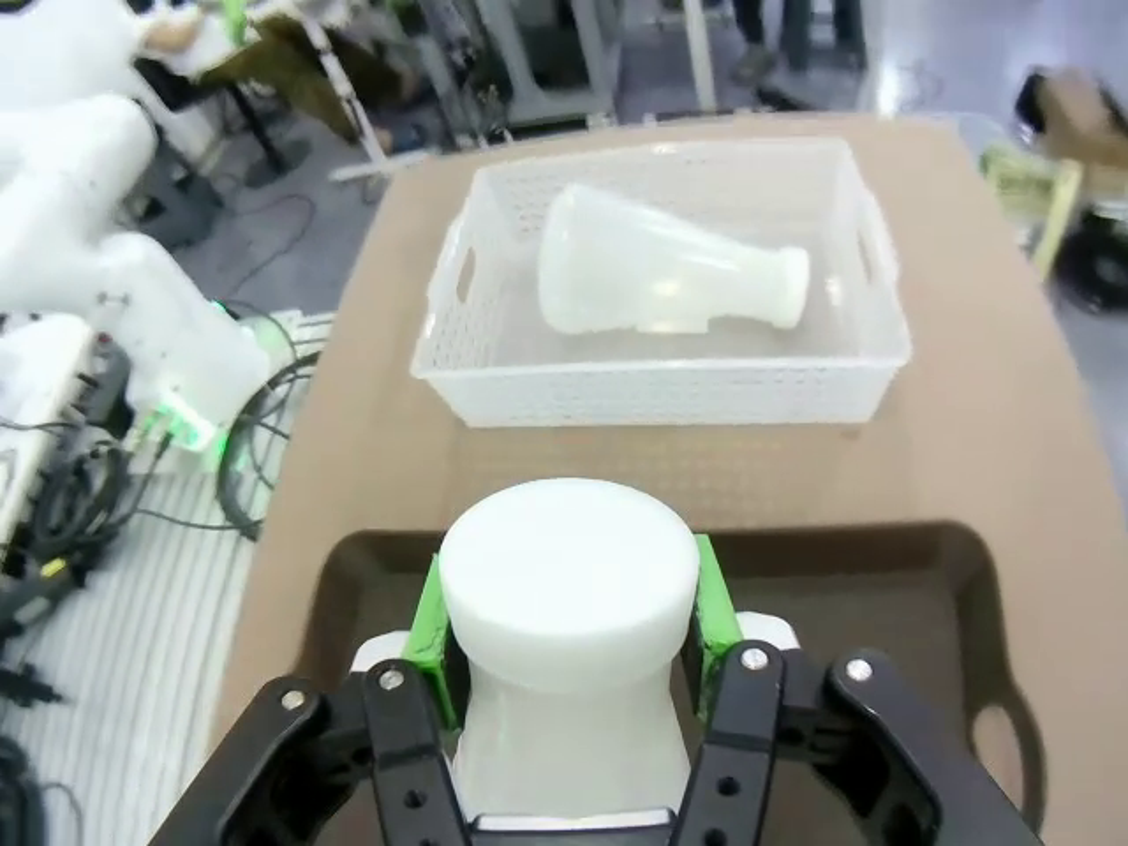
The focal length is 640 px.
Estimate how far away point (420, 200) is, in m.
0.608
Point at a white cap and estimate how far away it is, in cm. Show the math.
Position in the image: (566, 573)
Endpoints: (443, 586), (695, 586)
Size in the image = 695 - 443 = 252 px
Actual size ≈ 4.7 cm
Distance from the camera = focal length * actual size / size in the image = 640 * 4.7 / 252 = 11.9 cm
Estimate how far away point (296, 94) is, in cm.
219.5
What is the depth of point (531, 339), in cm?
46.7
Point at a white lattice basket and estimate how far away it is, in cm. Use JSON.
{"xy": [836, 342], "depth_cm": 40.3}
